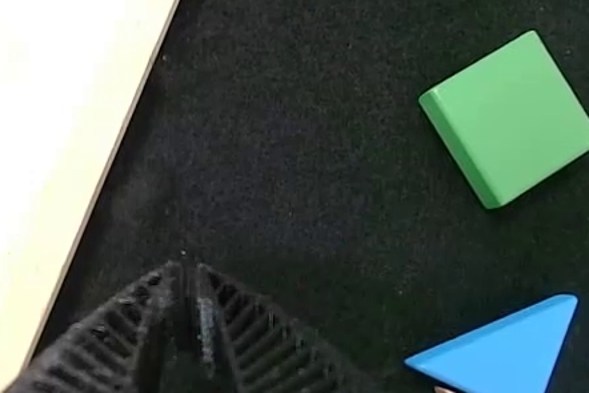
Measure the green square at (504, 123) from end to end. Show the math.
Actual span ≈ 3.7 cm
Endpoints: (453, 155), (568, 85)
Span in pixels = √((568 - 453)² + (155 - 85)²) = 135 px
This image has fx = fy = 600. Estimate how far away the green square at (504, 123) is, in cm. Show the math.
Distance = focal length × actual span / span in pixels = 600 × 3.7 / 135 = 16.4 cm
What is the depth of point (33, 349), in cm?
14.2
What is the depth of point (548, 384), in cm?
16.1
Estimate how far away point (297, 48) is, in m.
0.162
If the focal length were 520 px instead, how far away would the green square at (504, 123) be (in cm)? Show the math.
Distance = focal length × actual span / span in pixels = 520 × 3.7 / 135 = 14.3 cm
